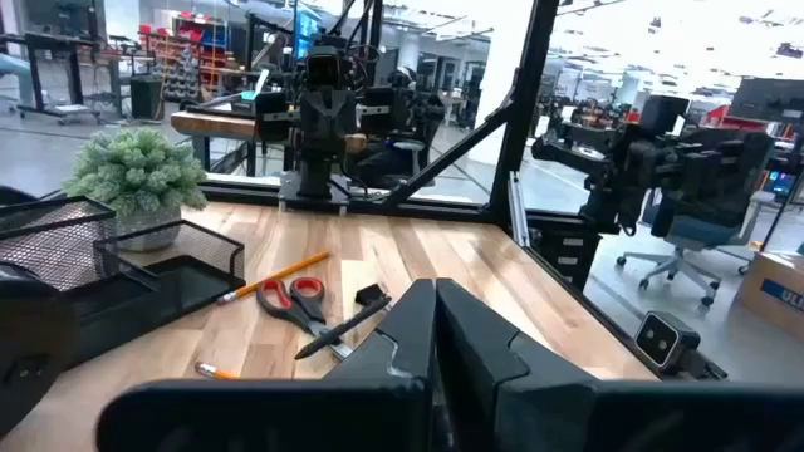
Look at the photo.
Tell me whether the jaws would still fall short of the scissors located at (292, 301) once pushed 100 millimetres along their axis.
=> yep
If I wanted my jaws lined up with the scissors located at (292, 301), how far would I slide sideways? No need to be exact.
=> About 0.13 metres to the left, I think.
